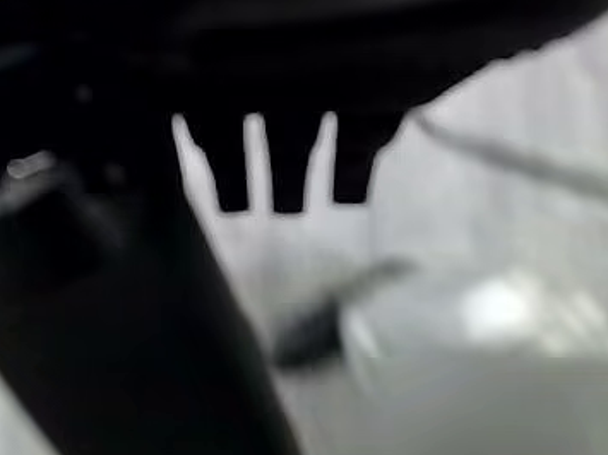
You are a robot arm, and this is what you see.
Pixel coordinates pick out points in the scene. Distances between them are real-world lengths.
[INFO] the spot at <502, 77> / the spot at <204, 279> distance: 67.0 cm
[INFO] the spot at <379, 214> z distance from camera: 61.8 cm
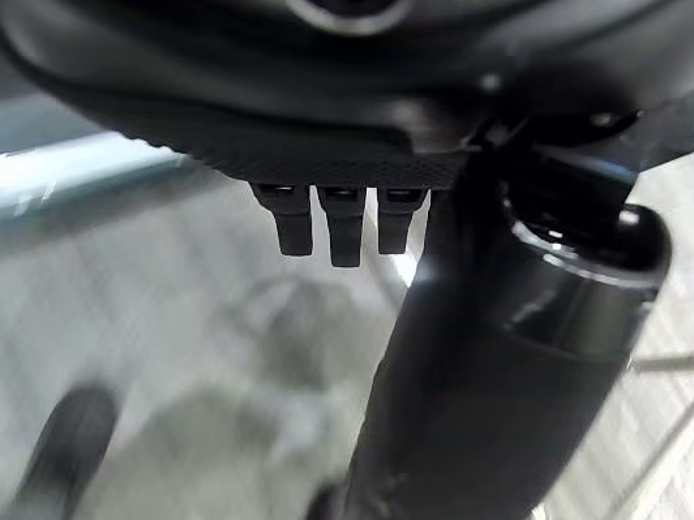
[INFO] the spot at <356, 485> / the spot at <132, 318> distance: 58.3 cm
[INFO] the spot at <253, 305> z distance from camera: 62.8 cm
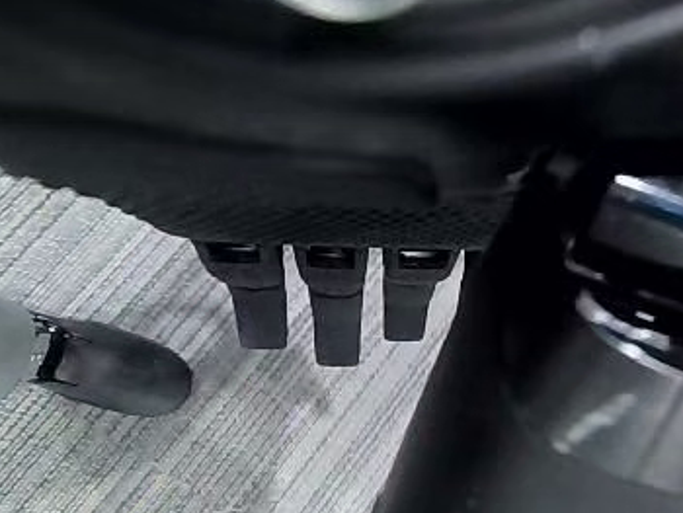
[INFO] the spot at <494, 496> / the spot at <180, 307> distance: 56.2 cm
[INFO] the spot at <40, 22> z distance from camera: 5.7 cm
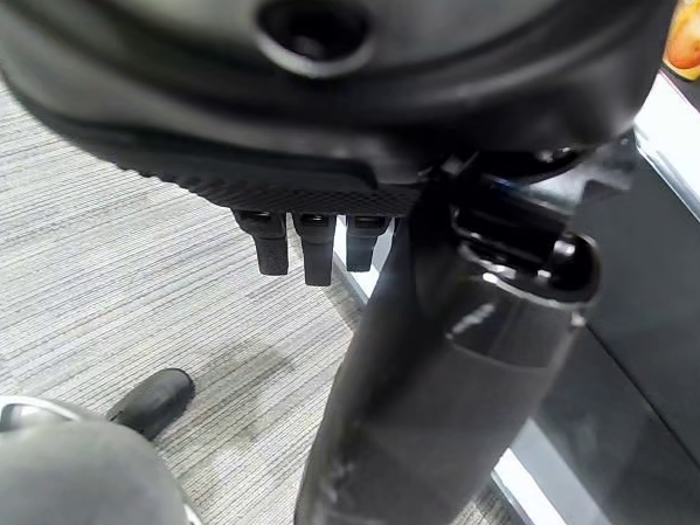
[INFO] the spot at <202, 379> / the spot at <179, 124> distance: 57.6 cm
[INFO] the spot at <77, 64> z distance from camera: 4.9 cm
